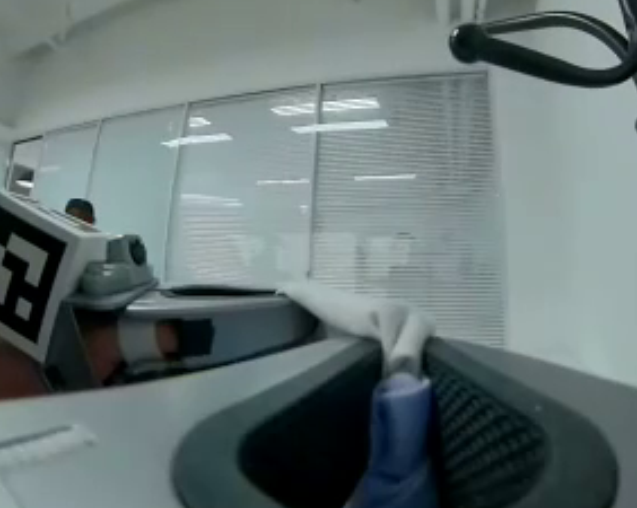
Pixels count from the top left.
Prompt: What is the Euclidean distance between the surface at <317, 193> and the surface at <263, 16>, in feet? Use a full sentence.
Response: In the real scene, the surface at <317, 193> and the surface at <263, 16> are separated by 4.9 feet, point to point.

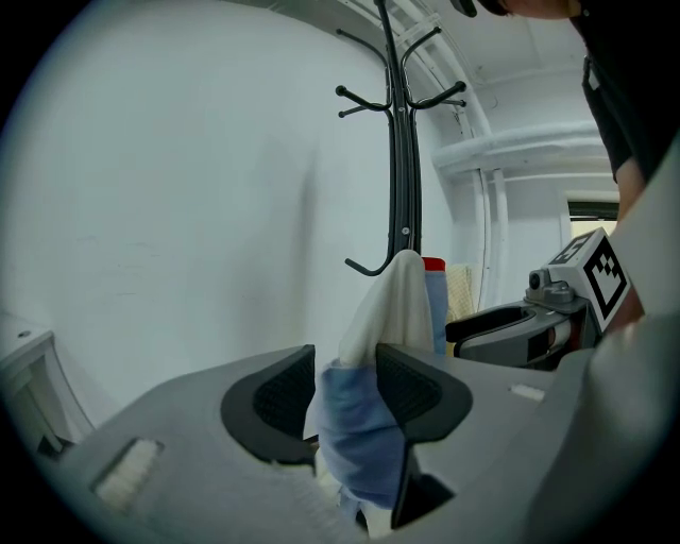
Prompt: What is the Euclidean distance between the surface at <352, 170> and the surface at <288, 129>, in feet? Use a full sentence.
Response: In the real scene, the surface at <352, 170> and the surface at <288, 129> are separated by 1.1 feet, point to point.

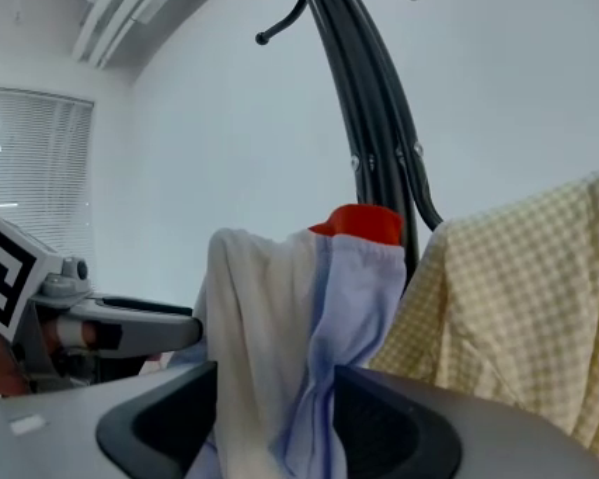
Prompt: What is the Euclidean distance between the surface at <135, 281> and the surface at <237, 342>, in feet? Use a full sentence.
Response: In the real scene, the surface at <135, 281> and the surface at <237, 342> are separated by 5.3 feet, point to point.

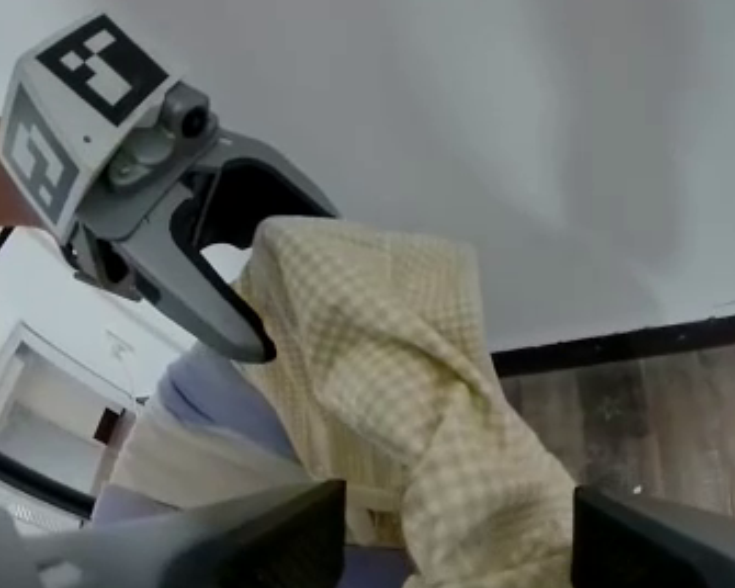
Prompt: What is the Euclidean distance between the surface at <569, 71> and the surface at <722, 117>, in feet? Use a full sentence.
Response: In the real scene, the surface at <569, 71> and the surface at <722, 117> are separated by 0.5 feet, point to point.

